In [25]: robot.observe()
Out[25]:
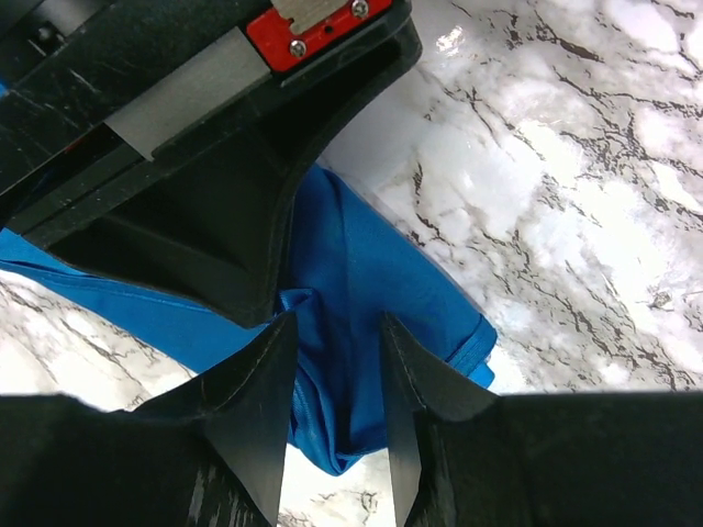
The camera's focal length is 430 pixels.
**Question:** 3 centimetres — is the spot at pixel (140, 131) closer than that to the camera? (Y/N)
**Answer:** N

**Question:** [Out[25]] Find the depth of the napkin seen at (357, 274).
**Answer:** Depth: 14.9 centimetres.

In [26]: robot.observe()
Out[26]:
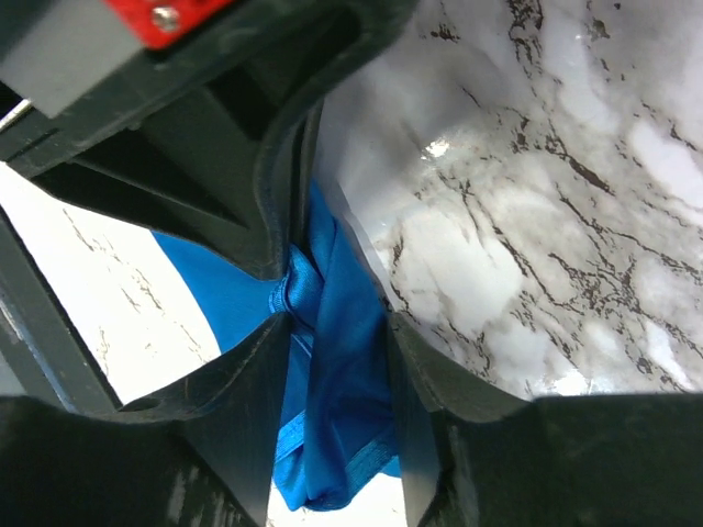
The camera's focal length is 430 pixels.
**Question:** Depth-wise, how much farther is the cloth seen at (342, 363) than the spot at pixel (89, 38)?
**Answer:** 9.3 centimetres, approximately.

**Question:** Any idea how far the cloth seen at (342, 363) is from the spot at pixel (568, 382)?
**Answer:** roughly 6.9 centimetres

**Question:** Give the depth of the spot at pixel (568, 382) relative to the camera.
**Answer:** Depth: 12.8 centimetres.

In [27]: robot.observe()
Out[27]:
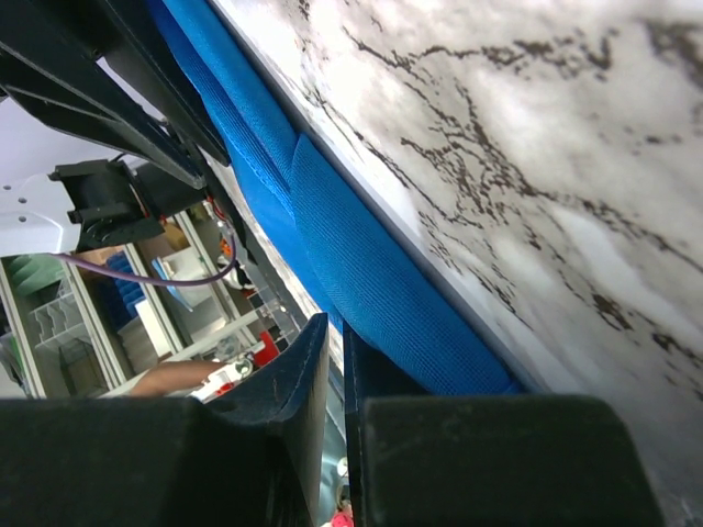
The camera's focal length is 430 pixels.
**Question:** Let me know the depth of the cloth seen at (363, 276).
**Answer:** The cloth seen at (363, 276) sits about 9.5 centimetres away.

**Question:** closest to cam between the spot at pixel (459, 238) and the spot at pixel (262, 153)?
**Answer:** Going with the spot at pixel (459, 238).

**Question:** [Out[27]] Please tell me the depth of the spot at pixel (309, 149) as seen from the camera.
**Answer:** Somewhere near 10.7 centimetres.

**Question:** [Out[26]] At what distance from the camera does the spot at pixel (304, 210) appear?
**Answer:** Approximately 13.0 centimetres.

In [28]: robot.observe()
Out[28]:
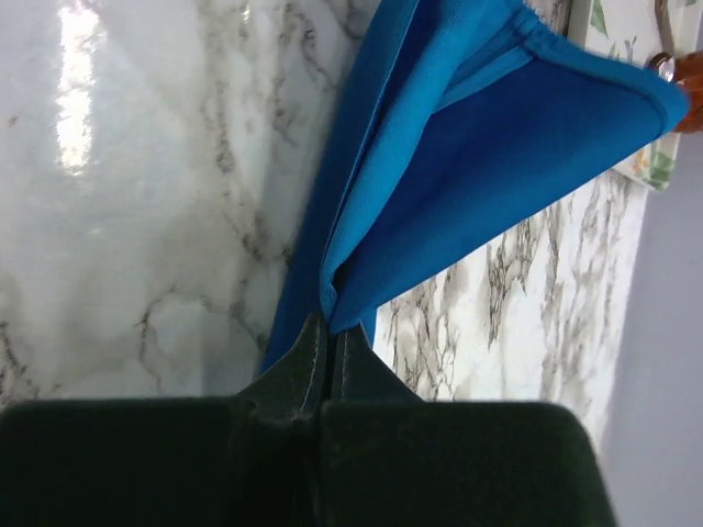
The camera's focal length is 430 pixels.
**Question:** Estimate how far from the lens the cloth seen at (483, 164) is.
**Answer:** I'd estimate 14.9 centimetres.

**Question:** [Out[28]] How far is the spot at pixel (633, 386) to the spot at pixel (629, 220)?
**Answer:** The distance is about 21.1 centimetres.

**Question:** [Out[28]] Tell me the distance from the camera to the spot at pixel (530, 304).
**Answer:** 33.7 centimetres.

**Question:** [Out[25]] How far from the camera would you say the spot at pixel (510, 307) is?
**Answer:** About 15.6 centimetres from the camera.

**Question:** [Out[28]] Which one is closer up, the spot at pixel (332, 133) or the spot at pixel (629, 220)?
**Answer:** The closer one is the spot at pixel (332, 133).

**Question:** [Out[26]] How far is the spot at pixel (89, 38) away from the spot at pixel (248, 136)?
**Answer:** About 3.1 centimetres, straight-line.

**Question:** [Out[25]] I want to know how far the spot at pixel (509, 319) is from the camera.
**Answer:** 15.8 centimetres, roughly.

